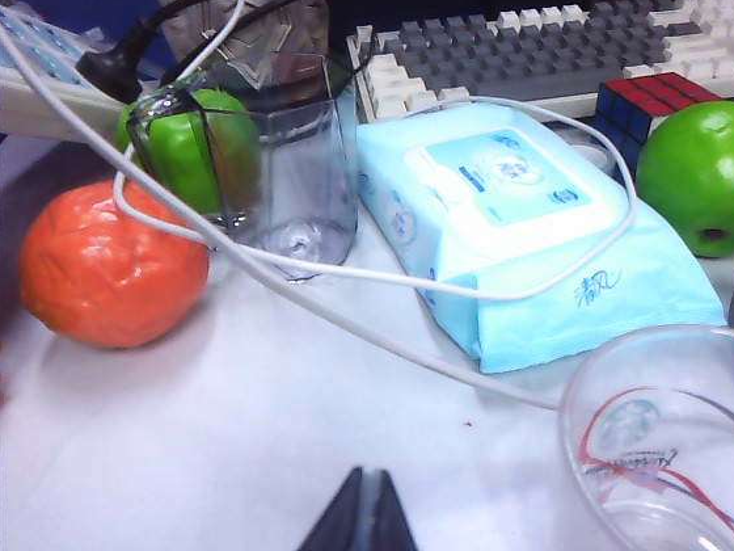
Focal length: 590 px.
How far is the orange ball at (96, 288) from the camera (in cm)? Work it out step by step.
Physical size ≈ 5.9 cm
Edges: (64, 335), (142, 223)
Size in the image = sqrt((142 - 64)^2 + (335 - 223)^2) = 136 px
Distance = focal length * physical size / size in the image = 590 * 5.9 / 136 = 25.6 cm
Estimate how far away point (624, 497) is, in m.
0.20
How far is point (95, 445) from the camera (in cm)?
24.7
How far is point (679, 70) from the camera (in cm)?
45.5
